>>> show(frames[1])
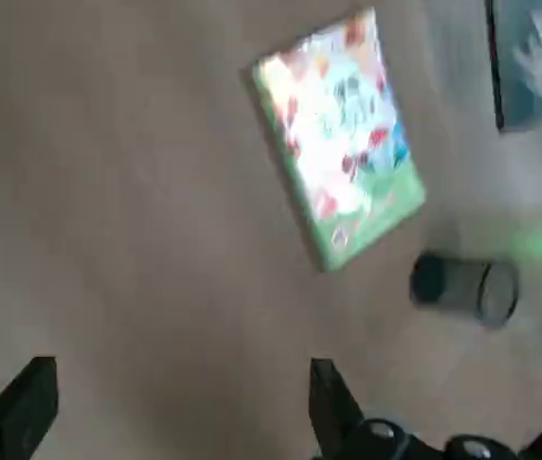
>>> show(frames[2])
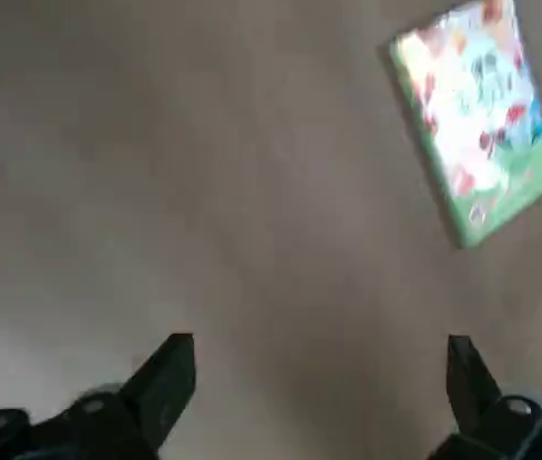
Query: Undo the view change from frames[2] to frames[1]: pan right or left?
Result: Left.
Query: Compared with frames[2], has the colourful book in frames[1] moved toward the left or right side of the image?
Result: Left.
